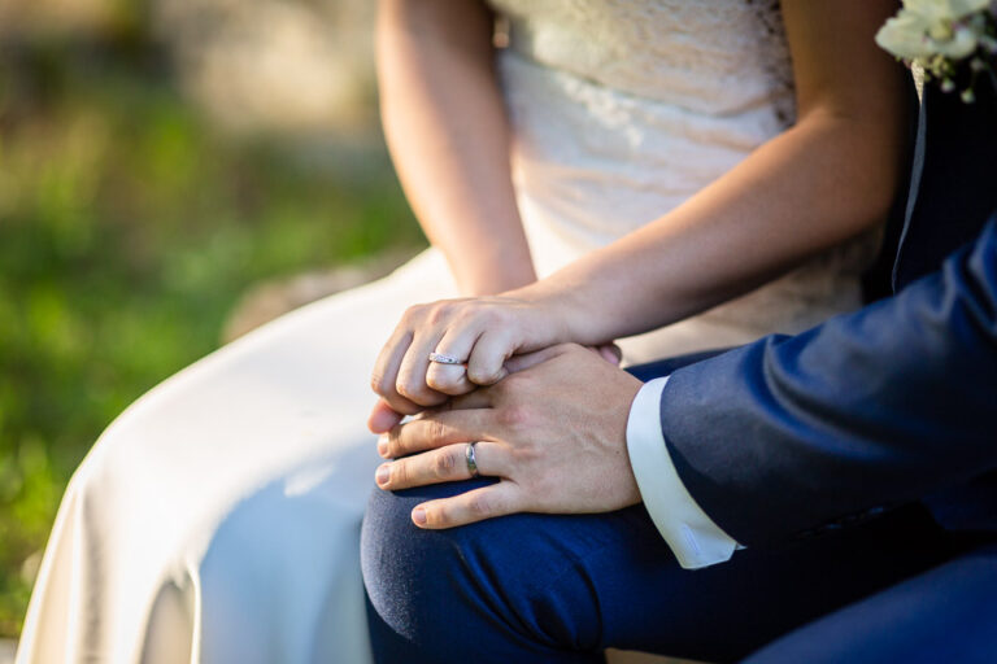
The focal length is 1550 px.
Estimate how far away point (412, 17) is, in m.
1.276
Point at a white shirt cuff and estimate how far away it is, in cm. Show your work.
Location: (670, 488)
Edges: (634, 400), (704, 566)
Span in the image = √((704 − 634)² + (566 − 400)²) = 180 px
Actual span ≈ 10.5 cm
Depth = focal length × actual span / span in the image = 1550 × 10.5 / 180 = 90.4 cm
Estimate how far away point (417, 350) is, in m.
0.993
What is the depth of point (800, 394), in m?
0.848
